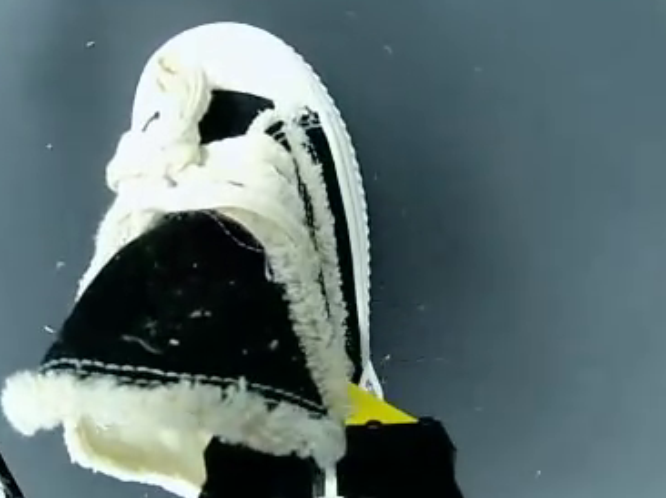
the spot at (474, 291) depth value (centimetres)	19
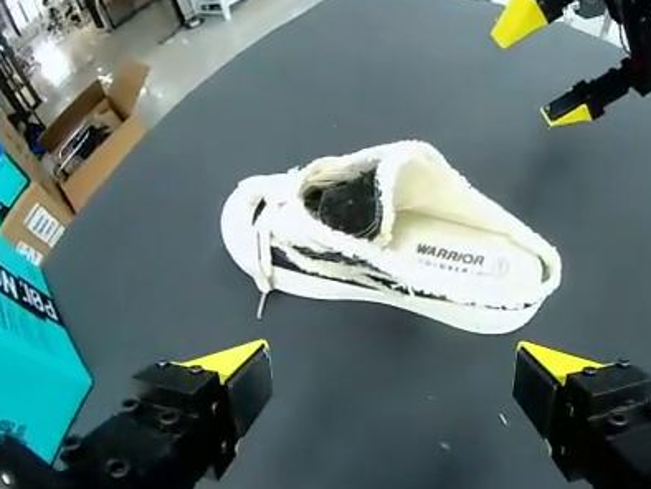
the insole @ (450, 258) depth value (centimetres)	24
